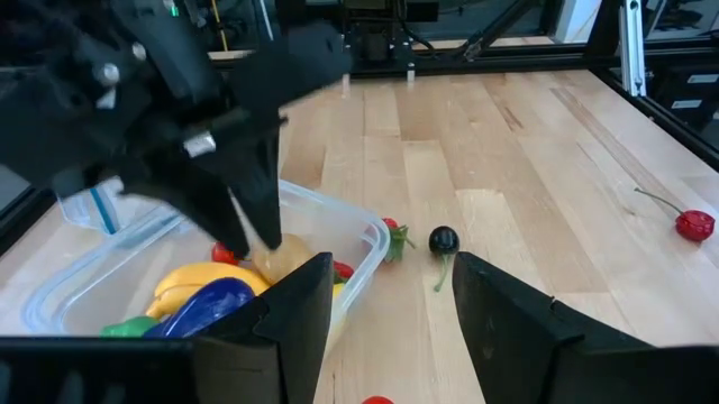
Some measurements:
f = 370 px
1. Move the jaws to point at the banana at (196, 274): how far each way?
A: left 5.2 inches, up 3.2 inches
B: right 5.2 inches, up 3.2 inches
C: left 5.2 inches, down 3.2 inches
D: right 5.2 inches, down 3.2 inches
C
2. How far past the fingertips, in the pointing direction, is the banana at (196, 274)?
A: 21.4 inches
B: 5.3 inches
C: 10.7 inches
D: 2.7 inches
B
